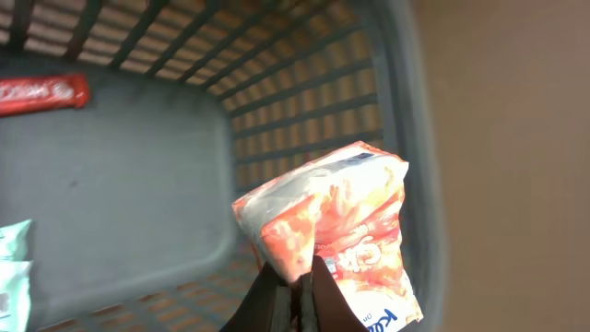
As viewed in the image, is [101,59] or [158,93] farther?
[158,93]

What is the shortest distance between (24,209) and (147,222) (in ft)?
0.33

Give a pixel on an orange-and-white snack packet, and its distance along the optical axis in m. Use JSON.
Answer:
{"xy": [332, 221], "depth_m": 0.099}

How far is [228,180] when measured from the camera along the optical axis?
1.302 ft

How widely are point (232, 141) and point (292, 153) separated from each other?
10.1 cm

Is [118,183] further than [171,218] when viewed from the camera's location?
No

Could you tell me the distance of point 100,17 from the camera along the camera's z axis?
231 millimetres

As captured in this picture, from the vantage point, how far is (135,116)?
324 millimetres

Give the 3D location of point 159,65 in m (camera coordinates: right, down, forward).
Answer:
(-0.144, -0.107, 0.312)

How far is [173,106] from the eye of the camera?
0.36 m

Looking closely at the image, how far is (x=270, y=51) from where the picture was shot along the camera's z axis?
0.31m

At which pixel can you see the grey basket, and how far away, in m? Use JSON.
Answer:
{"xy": [369, 102], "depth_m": 0.285}

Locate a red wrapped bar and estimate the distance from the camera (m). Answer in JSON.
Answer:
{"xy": [41, 92], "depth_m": 0.259}

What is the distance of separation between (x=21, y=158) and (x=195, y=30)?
0.18m

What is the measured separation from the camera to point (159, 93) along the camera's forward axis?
34.4cm

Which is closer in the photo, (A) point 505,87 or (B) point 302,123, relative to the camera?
(A) point 505,87

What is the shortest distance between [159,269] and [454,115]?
327mm

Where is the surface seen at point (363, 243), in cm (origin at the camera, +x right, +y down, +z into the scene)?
(2.5, 2.8, 11.0)

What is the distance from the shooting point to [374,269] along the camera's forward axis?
0.11 meters

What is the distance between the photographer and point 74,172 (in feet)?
0.91
